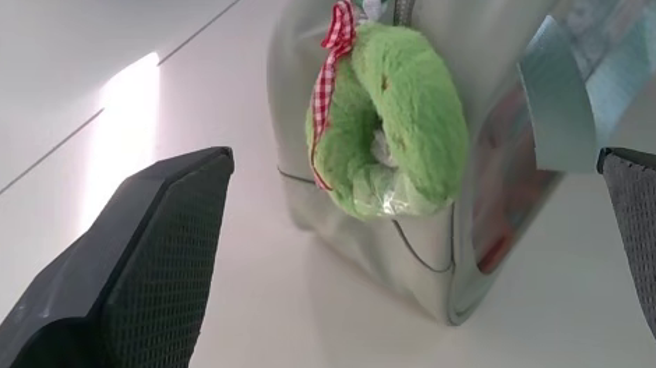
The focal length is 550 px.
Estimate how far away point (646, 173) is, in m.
0.086
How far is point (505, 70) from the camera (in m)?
0.155
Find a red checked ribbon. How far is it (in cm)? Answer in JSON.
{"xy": [337, 42], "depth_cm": 16.0}
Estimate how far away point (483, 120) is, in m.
0.158
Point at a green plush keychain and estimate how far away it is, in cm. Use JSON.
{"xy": [384, 89], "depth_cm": 14.5}
